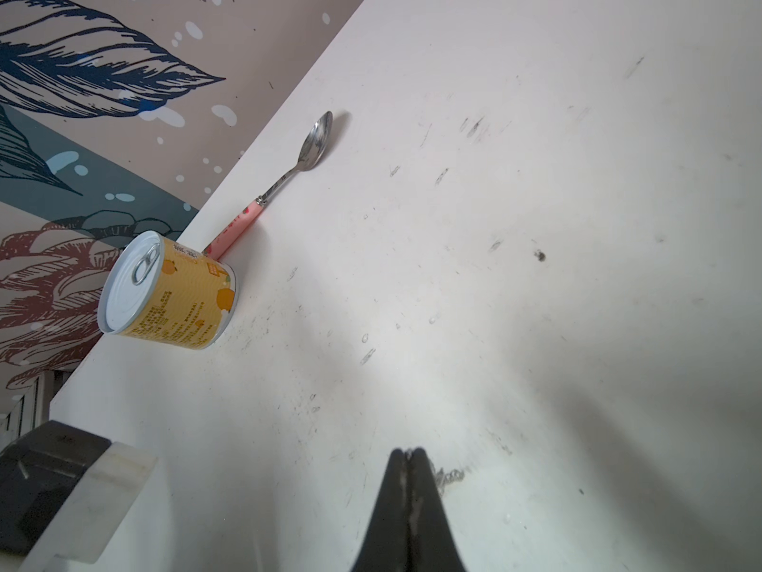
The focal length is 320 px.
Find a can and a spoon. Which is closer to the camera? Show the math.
Can: pixel (167, 299), depth ≈ 22.7 cm
Spoon: pixel (313, 146), depth ≈ 28.3 cm
Compare the depths: 22.7 < 28.3
Closer to the camera: can
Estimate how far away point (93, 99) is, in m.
0.312
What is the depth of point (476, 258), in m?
0.181
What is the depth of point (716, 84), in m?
0.152
